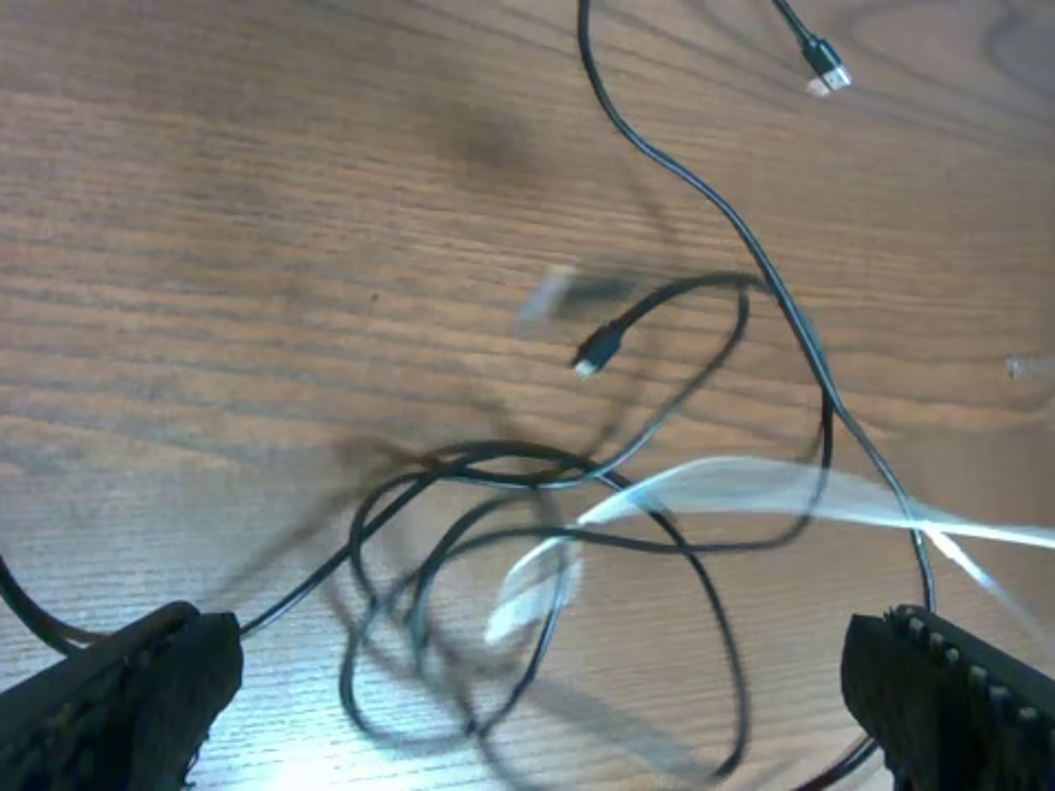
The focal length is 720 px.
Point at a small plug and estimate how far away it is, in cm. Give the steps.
Position in the image: (596, 350)
Edge pixels: (576, 372), (618, 330)
Size in pixels = √((618 - 576)² + (372 - 330)²) = 59 px
Actual size ≈ 3.1 cm
Distance from the camera = focal length · actual size / size in pixels = 720 · 3.1 / 59 = 37.8 cm
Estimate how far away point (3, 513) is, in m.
0.259
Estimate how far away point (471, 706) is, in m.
0.329
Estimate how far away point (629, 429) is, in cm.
36.3
